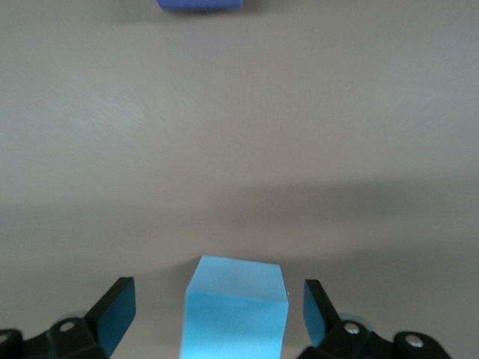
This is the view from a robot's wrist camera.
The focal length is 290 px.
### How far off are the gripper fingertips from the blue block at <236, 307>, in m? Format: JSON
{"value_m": 0.014}

